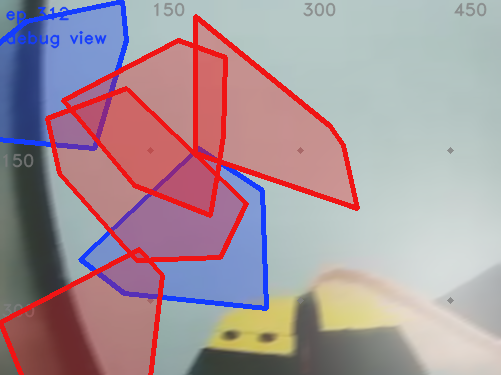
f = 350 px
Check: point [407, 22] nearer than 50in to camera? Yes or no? Yes.
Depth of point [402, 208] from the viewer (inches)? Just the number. 26.2
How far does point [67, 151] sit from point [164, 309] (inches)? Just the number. 14.2
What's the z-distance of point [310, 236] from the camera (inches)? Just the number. 25.6
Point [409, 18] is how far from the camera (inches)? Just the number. 27.9
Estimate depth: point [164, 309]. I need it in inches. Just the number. 24.5
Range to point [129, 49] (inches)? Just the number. 26.1
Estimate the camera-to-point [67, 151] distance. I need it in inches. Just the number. 24.9
